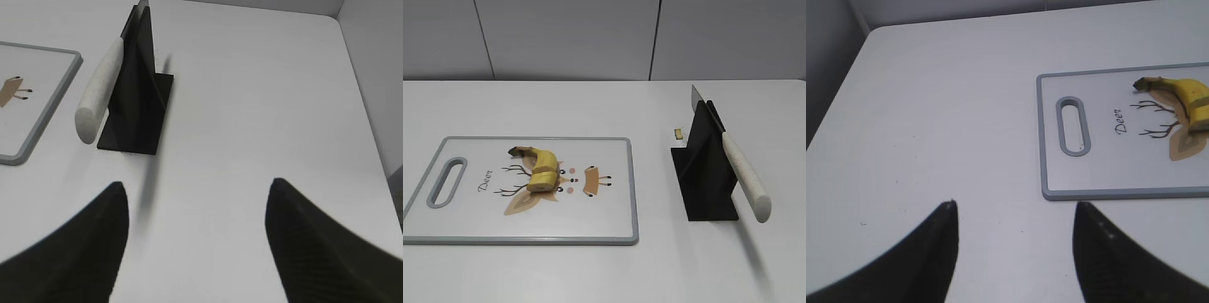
[request] What's the left-right separation from the fingertips to the board at (1108, 185) (millimeters)?
[reply] right: 114
[request] Along the gripper's forward direction, how far do the fingertips have left to the board at (1108, 185) (millimeters)?
[reply] 224
